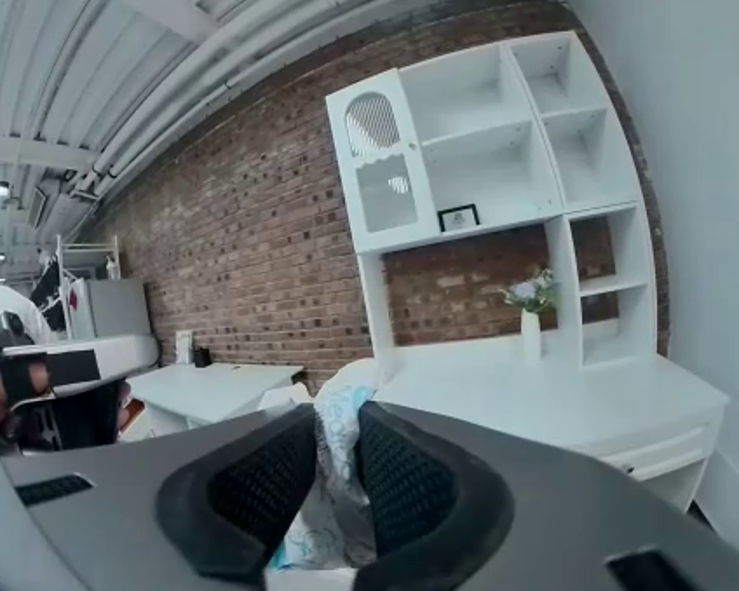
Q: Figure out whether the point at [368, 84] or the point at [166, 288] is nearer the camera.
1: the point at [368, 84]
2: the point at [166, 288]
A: 1
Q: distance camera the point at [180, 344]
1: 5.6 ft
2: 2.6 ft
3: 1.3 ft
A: 1
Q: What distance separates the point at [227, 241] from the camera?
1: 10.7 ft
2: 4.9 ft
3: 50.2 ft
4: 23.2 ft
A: 2
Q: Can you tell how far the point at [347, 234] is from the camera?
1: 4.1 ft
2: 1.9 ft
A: 1
